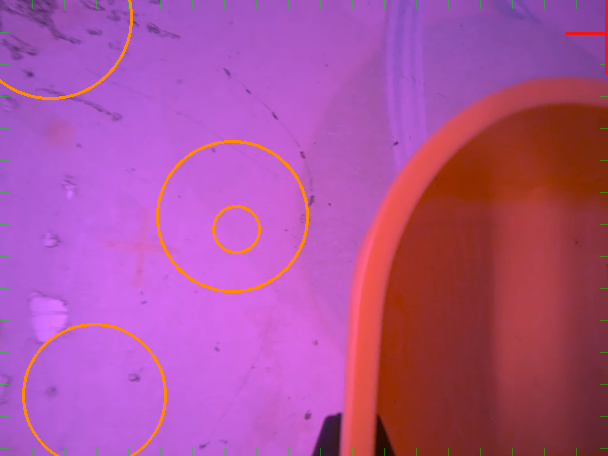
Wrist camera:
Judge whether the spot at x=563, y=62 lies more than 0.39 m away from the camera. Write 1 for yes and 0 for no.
0
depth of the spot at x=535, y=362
0.125 m.
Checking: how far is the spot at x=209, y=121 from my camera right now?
0.169 m.
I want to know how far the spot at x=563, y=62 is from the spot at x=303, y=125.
0.142 m.
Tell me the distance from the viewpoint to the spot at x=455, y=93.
0.163 m.
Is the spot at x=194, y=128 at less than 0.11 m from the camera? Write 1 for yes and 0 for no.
0
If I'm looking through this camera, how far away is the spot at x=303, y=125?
0.166 m.
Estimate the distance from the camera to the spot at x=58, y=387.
0.157 m.
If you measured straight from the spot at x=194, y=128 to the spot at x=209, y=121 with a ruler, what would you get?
0.008 m.
